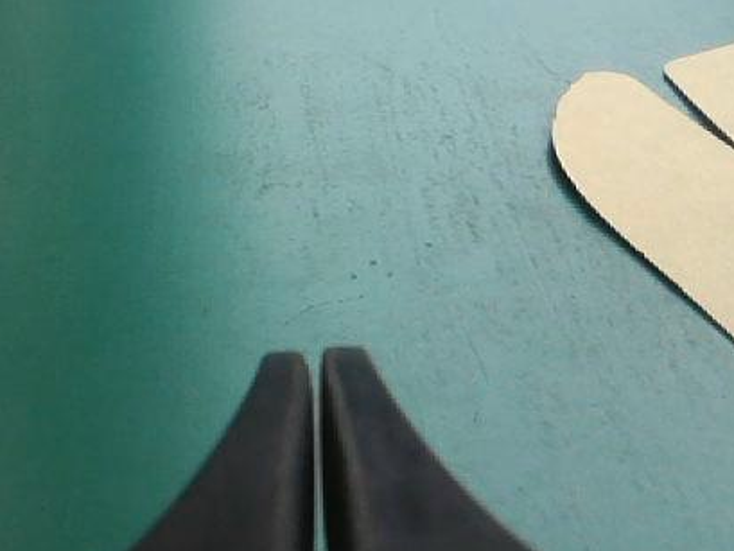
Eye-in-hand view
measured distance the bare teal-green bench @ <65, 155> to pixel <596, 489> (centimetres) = 31
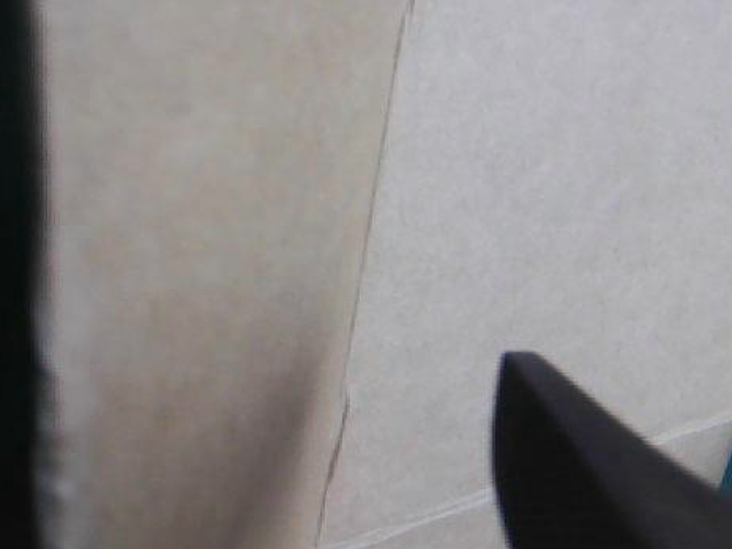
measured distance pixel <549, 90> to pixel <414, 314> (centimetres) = 6
